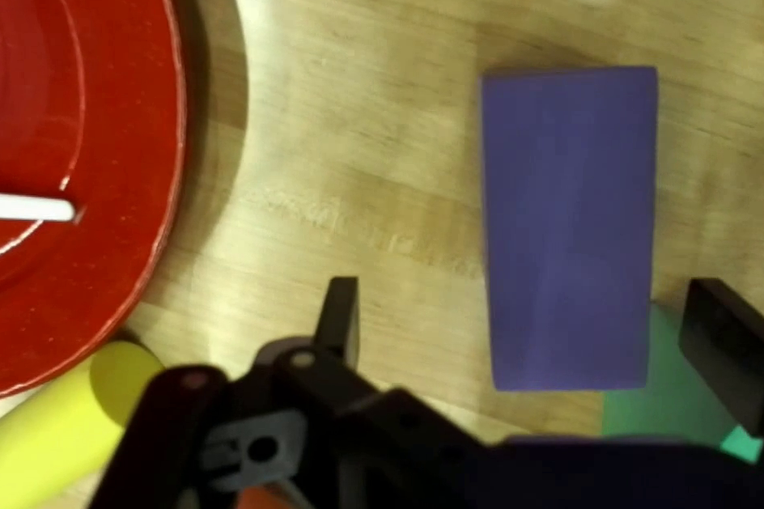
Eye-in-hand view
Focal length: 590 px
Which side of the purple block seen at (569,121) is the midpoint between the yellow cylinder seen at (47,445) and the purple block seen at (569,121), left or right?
left
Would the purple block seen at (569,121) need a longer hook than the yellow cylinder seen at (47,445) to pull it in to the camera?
no
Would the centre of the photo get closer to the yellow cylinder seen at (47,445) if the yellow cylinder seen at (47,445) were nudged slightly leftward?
no
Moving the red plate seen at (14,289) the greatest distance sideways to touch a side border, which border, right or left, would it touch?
right
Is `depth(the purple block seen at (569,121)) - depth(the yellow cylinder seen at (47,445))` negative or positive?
negative
